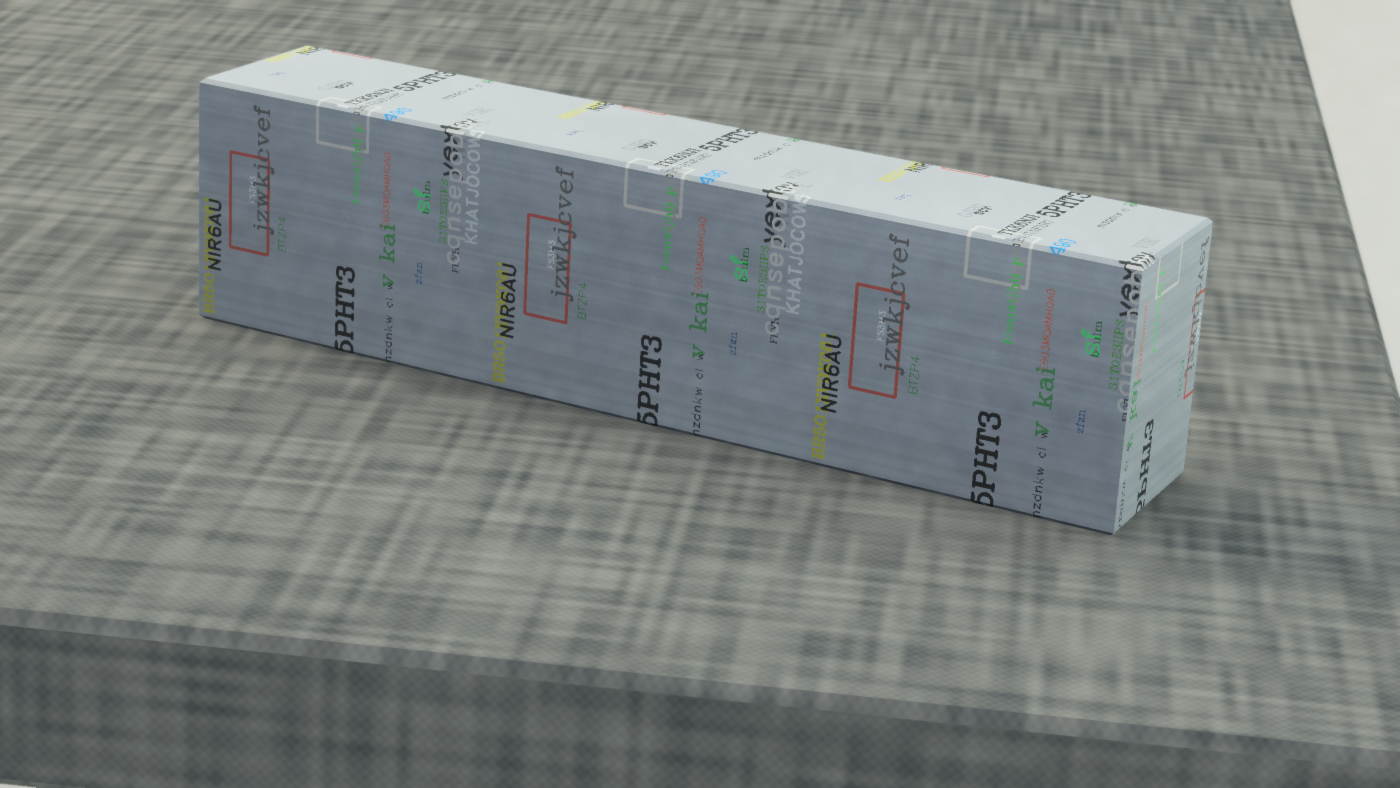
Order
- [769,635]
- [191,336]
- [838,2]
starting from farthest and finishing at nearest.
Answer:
[838,2] → [191,336] → [769,635]

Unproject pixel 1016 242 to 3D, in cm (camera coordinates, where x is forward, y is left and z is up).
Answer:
(51.4, -5.3, 2.5)

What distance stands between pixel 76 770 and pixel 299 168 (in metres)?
0.146

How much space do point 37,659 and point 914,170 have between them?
0.180m

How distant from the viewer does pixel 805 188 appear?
53.6cm

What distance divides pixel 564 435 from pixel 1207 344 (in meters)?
0.145

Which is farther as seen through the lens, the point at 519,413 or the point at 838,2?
the point at 838,2

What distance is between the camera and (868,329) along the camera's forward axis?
0.531m

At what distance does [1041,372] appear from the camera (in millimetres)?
518

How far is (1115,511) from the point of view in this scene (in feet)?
1.702

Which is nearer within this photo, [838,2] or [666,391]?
[666,391]

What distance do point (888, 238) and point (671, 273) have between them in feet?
0.143

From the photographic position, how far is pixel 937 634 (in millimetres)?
479

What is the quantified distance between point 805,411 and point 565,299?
0.050 metres

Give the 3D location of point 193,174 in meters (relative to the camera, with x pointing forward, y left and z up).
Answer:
(0.693, 0.114, 0.049)

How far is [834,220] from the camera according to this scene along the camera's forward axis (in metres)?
0.528

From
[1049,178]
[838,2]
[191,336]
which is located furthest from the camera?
[838,2]

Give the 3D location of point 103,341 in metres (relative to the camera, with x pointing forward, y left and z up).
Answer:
(0.584, 0.113, 0.010)

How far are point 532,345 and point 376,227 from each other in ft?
0.124

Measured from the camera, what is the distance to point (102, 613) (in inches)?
18.45

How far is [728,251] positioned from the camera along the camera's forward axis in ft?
1.771

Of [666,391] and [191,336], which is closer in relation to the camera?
[666,391]

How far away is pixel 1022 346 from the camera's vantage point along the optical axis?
518 mm
